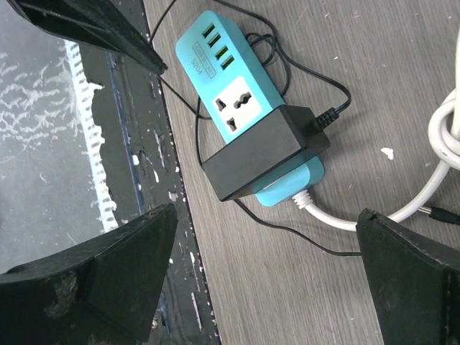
Looking at the gripper, you'd find the black adapter plug off to the right in this shot.
In image terms, to be aligned with the gripper, the light-blue power strip must travel to the right.
Along the image's vertical axis, the black adapter plug is displaced from the light-blue power strip in this direction: down.
